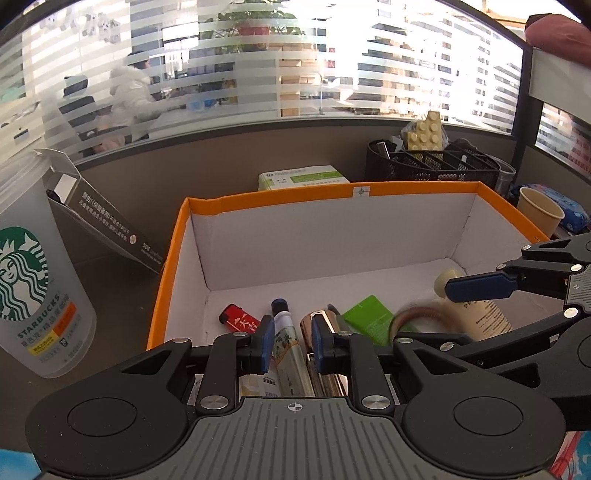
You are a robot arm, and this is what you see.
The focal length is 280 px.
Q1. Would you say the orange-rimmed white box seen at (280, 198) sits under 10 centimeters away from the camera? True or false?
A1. False

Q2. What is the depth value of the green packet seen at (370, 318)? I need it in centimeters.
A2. Roughly 22.9 centimeters

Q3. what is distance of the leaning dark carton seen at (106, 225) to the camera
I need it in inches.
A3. Roughly 7.9 inches

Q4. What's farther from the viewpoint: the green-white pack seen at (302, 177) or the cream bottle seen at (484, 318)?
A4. The green-white pack

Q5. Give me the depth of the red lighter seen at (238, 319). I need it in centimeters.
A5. Roughly 22.0 centimeters

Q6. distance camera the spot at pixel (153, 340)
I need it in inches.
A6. Roughly 4.1 inches

